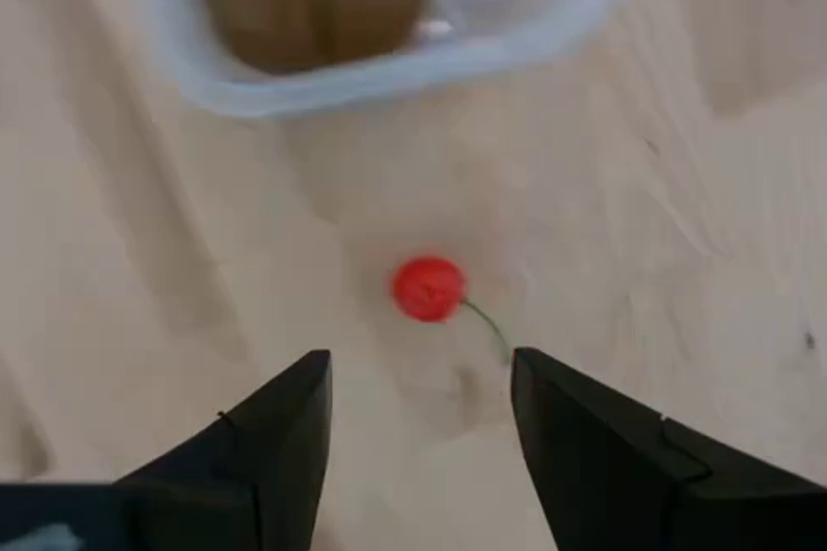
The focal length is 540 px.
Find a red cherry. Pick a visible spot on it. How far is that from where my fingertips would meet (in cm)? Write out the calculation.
Where the fingertips would meet: pixel (420, 370), depth: about 10.9 cm
Red cherry: pixel (428, 288), depth: about 19.3 cm
Ahead = object depth - fingertip depth = 19.3 - 10.9 = 8.4 cm
Right of the fingertips: about 1.1 cm
Down from the fingertips: about -1.5 cm
Straight-line distance = sqrt(ahead^2 + right^2 + down^2) = sqrt(8.4^2 + 1.1^2 + (-1.5)^2) = 8.6 cm
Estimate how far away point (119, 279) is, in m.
0.204
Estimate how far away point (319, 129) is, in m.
0.194
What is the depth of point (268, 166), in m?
0.196
